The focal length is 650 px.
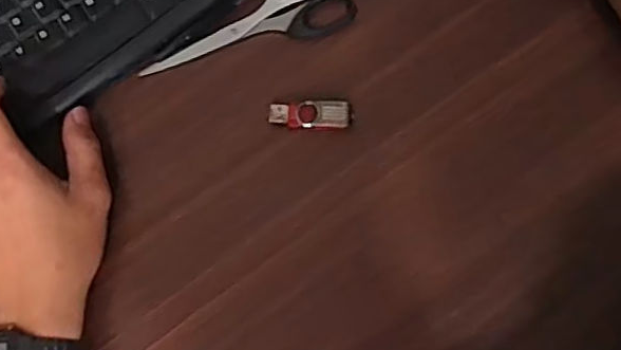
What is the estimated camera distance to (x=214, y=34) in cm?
45.2

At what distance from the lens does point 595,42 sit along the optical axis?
0.432 metres

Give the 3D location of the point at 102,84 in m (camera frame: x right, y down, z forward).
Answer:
(-0.143, -0.063, 0.448)

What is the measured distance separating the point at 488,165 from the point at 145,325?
24.2cm

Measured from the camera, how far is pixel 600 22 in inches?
17.02

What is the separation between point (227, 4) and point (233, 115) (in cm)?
8.0

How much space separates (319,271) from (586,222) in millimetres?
176

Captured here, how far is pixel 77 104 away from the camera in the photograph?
0.442 meters

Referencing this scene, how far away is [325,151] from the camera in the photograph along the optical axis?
0.431 metres

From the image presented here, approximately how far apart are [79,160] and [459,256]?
9.78 inches

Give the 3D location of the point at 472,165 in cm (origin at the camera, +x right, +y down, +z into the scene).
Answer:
(10.7, -0.7, 43.2)

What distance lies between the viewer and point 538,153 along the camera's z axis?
0.435 metres

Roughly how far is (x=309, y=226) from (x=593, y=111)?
7.98 inches

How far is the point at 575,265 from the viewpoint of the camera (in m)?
0.425

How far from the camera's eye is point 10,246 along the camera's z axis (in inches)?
15.10

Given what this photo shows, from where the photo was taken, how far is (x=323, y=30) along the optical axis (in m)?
0.452

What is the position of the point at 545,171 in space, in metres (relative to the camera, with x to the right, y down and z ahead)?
(0.155, -0.003, 0.434)

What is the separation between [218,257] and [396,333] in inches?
4.77
